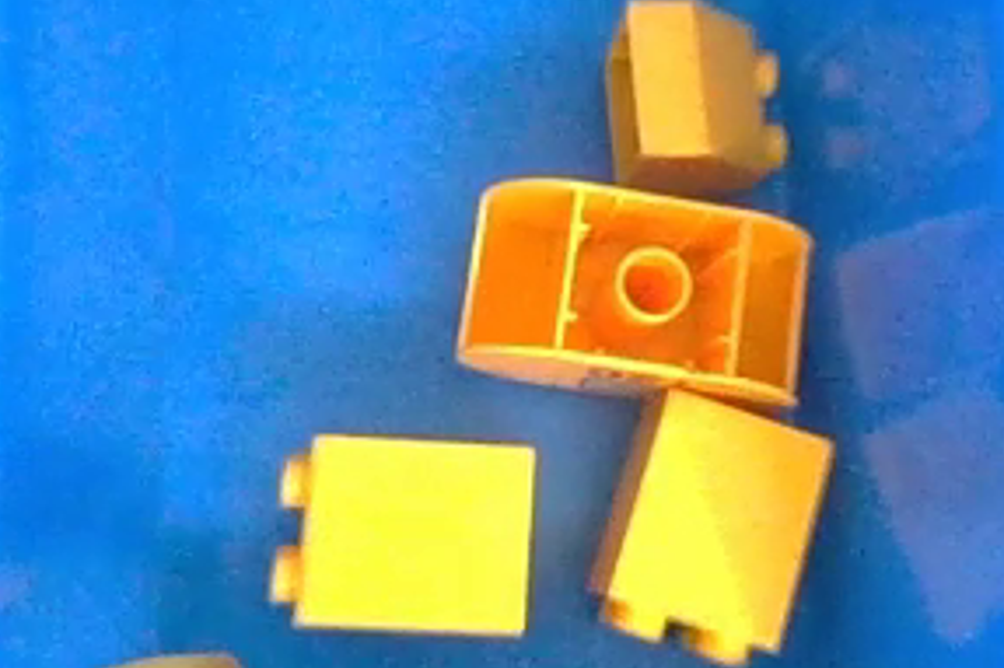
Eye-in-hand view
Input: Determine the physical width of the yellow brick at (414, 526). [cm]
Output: 3.8
